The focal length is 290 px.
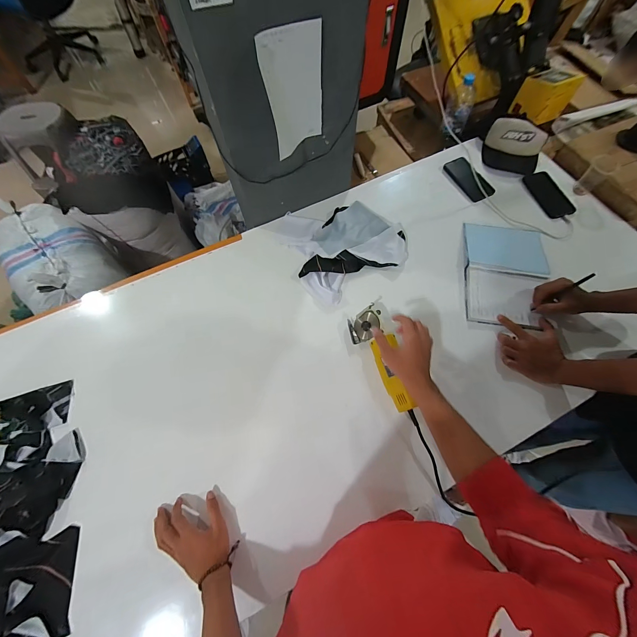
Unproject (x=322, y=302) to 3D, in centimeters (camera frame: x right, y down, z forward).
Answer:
(1.2, -4.1, 73.6)

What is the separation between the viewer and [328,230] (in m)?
0.81

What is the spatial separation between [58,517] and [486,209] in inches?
50.33

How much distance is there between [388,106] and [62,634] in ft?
6.33

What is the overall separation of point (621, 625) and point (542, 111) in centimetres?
128.9

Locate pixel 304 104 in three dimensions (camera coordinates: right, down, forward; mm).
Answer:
(-29, -459, 613)

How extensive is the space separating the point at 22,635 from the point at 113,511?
201 mm

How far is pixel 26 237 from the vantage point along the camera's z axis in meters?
1.02

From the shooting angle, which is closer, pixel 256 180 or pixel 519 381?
pixel 519 381

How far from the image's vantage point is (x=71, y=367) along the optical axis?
69.1 cm

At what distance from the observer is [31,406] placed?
64.1cm

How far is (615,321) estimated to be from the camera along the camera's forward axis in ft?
2.27

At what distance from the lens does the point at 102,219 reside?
3.627 ft

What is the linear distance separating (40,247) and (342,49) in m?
1.15

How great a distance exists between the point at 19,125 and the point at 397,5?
188.1 centimetres

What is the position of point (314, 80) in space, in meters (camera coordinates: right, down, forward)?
(-0.007, -0.479, 0.575)

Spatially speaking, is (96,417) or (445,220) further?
(445,220)

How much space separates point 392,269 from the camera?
0.77m

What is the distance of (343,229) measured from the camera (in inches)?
31.47

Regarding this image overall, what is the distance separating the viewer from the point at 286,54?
52.2cm

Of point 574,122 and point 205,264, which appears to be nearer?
point 205,264

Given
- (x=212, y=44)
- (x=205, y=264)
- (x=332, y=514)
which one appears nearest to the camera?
(x=212, y=44)

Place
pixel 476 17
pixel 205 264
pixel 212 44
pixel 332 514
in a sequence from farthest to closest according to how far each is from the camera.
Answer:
pixel 476 17 > pixel 205 264 > pixel 332 514 > pixel 212 44
